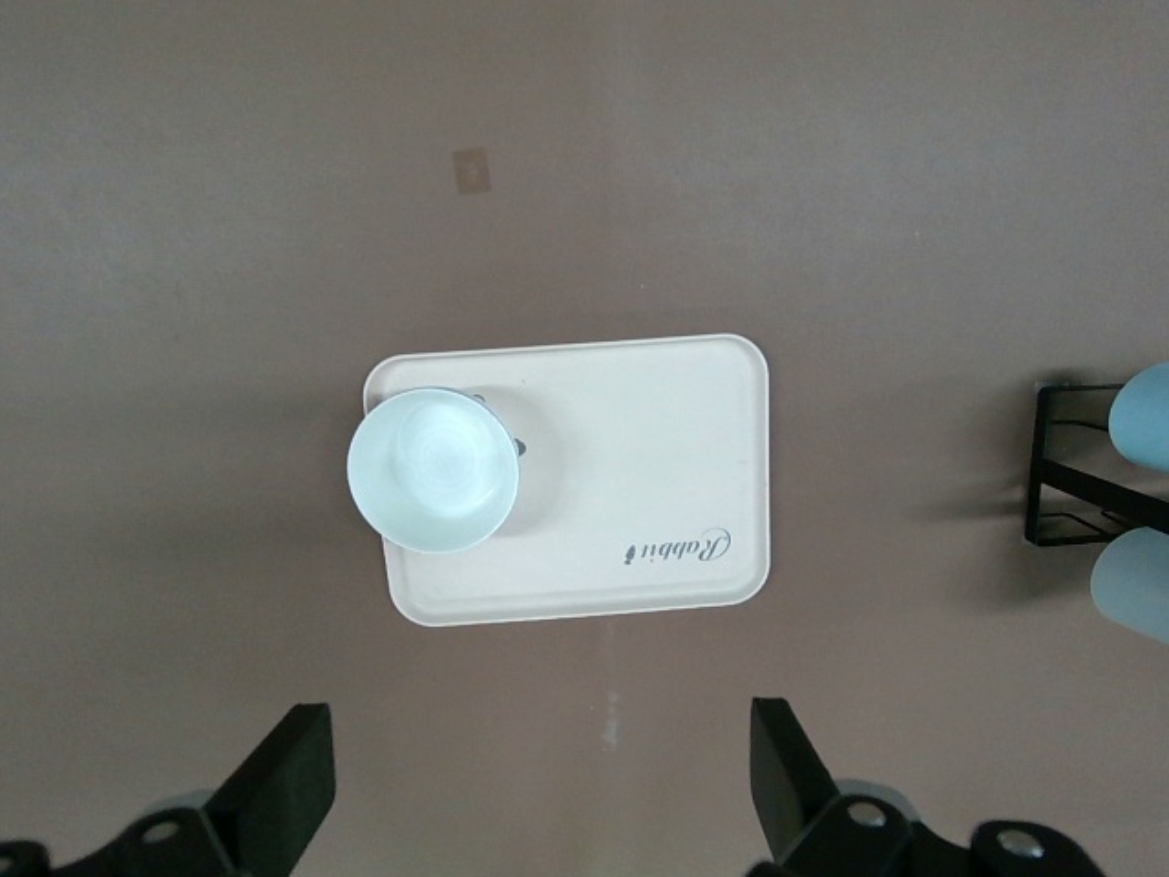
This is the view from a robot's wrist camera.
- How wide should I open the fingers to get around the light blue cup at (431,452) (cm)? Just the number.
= 11.8
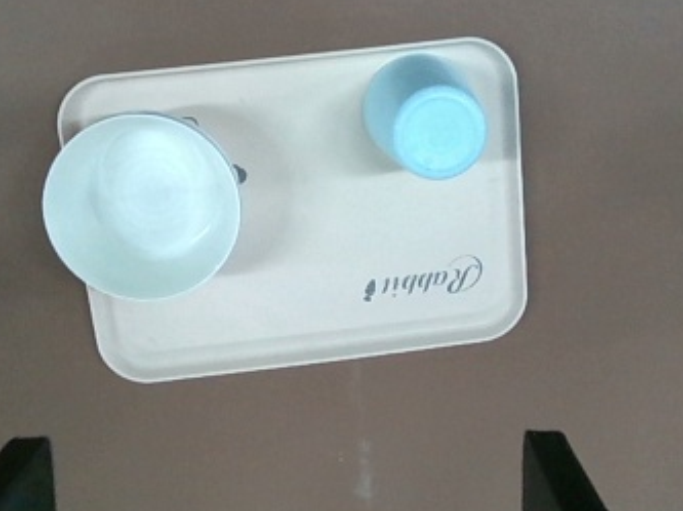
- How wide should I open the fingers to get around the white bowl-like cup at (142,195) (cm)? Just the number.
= 11.7
